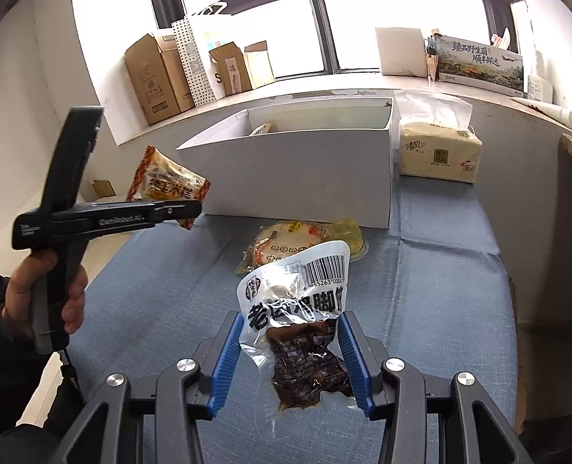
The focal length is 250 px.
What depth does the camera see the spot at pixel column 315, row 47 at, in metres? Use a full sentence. The estimated depth of the spot at pixel column 315, row 47 from the camera is 0.834 metres.
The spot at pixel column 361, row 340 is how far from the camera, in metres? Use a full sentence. From the viewpoint of this photo, the spot at pixel column 361, row 340 is 0.088 metres away.
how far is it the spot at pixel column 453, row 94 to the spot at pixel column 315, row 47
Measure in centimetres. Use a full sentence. The 3D distance between the spot at pixel column 453, row 94 and the spot at pixel column 315, row 47 comes to 74.1 centimetres.
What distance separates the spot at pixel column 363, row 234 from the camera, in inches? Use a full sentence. The estimated depth of the spot at pixel column 363, row 234 from the camera is 11.0 inches.
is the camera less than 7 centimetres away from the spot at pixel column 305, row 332 no
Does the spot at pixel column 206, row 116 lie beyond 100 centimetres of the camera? no
